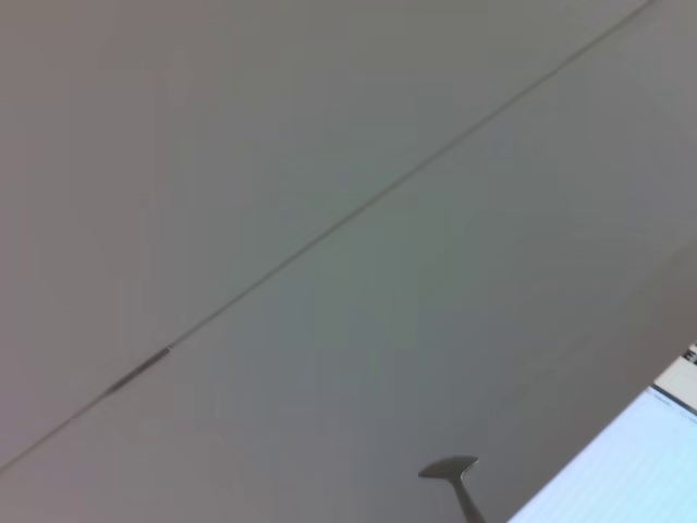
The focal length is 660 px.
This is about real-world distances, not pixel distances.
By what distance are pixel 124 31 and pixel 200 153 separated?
0.078 meters

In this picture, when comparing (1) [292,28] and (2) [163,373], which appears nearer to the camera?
(1) [292,28]

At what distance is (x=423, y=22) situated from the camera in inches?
15.42

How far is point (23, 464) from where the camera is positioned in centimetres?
41.6

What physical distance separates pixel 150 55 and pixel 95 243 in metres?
0.107

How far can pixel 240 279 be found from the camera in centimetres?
43.9

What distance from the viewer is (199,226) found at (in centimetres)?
40.1

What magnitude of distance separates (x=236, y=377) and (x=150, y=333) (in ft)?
0.274

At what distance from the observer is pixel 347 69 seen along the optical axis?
38.7cm

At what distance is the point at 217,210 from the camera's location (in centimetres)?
40.2

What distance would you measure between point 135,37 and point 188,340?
7.81 inches

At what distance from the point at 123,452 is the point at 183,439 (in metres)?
0.043

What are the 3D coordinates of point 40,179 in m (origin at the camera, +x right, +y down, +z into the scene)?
(-0.149, -0.042, 0.333)

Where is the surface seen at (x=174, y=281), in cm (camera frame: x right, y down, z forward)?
(-10.3, 1.1, 41.1)

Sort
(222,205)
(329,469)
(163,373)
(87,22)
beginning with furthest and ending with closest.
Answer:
1. (329,469)
2. (163,373)
3. (222,205)
4. (87,22)

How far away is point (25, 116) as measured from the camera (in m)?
0.315

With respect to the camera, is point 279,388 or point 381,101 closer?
point 381,101

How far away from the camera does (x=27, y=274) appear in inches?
13.93

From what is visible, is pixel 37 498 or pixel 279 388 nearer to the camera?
pixel 37 498

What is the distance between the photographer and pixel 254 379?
48.8 centimetres

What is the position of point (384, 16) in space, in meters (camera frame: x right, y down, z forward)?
(0.025, -0.141, 0.380)

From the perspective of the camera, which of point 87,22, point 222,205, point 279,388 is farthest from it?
point 279,388

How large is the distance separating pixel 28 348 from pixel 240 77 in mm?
192
